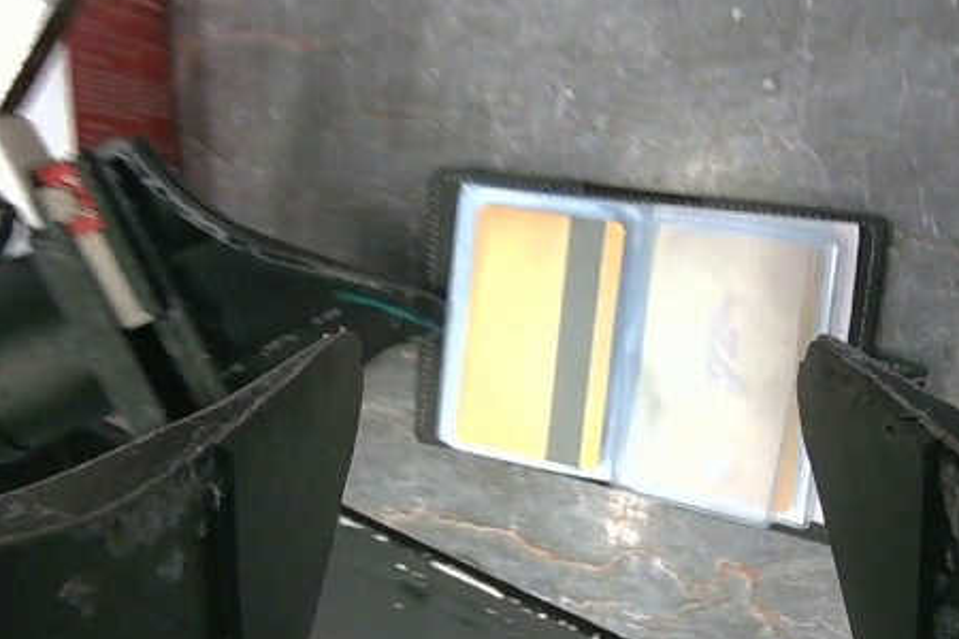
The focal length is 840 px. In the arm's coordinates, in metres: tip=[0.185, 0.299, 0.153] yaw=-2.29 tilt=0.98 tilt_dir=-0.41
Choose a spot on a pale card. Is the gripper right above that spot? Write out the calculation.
Pale card: at (710, 361)
Going straight down, the gripper lands at: (747, 321)
Offset right in the image ~ -0.012 m
Offset up in the image ~ -0.013 m
Image right, in the arm's axes = (cos(yaw), sin(yaw)) = (cos(-2.29), sin(-2.29)) = (-0.659, -0.752)
Image up, in the arm's axes = (-sin(yaw), cos(yaw)) = (0.752, -0.659)
Move = offset right * image right + offset up * image up = -0.012 * (-0.659, -0.752) + (-0.013) * (0.752, -0.659) = (-0.002, 0.018) m
New position = tip + move = (0.185, 0.299) + (-0.002, 0.018) = (0.183, 0.317) m
Length of the move = sqrt((-0.002)**2 + 0.018**2) = 0.018 m
Lined up (within 0.02 m)? 0.018 < 0.02, so yes
